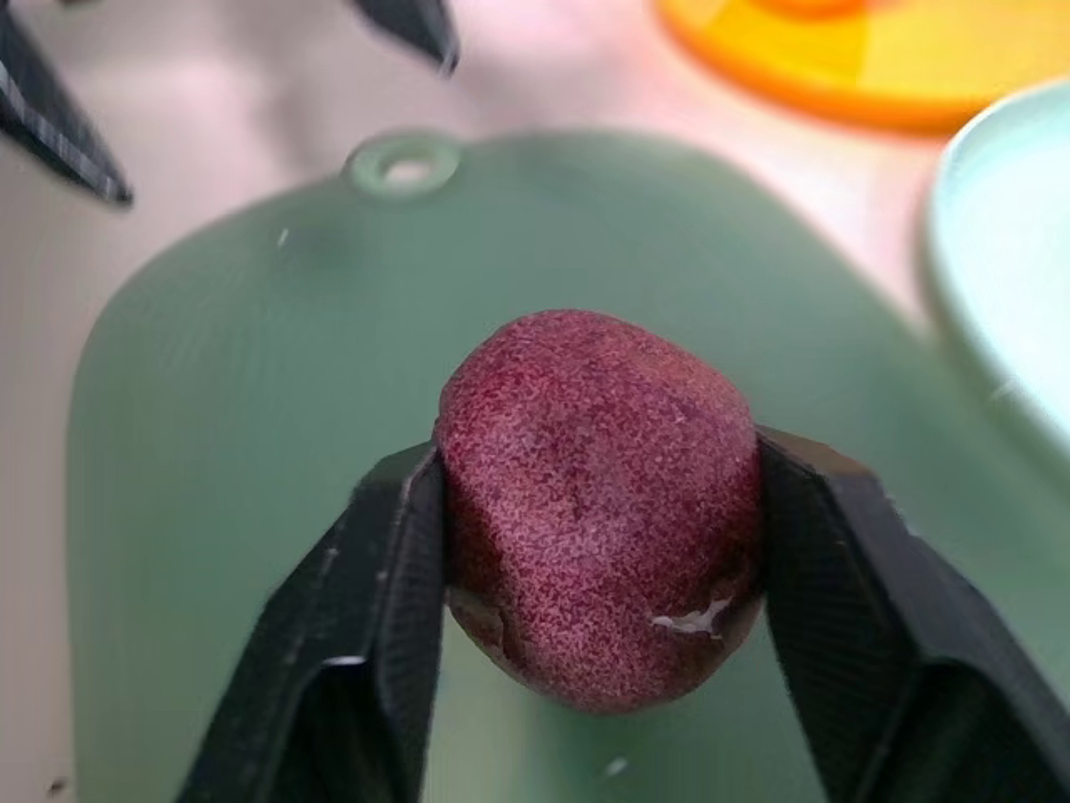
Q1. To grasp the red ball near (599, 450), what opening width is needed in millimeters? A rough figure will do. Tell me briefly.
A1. Just about 40mm.

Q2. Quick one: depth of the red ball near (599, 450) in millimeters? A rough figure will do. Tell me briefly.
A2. I'd say 82mm.

